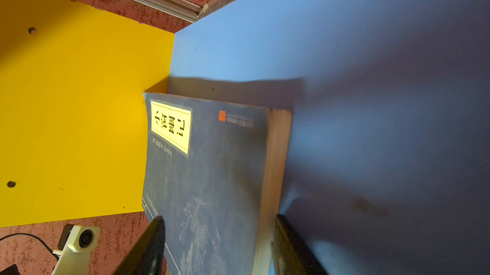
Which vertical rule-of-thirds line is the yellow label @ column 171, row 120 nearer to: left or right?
left
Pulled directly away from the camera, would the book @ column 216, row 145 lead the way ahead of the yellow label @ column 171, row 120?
no
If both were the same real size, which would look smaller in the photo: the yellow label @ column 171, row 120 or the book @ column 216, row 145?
the yellow label
